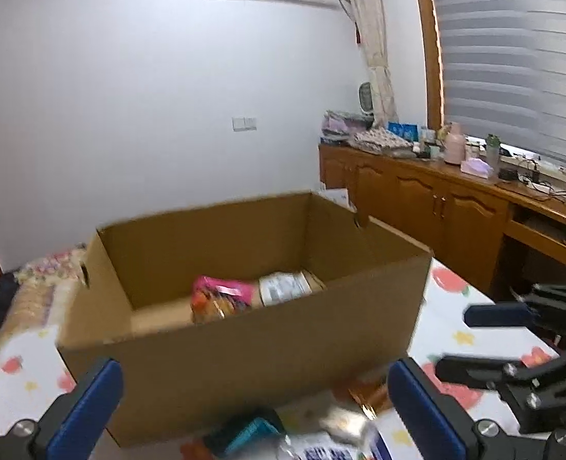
distance camera pixel x=321, y=117
In metres, please.
=> 2.36
How far from the camera would you say pixel x=379, y=14 is (metres)?
=> 1.81
Could you estimate how far pixel x=192, y=97 is from the camera (metres)?
=> 1.90
How much more distant from the viewpoint is pixel x=60, y=127 than pixel x=391, y=234 (metres)?
=> 1.24
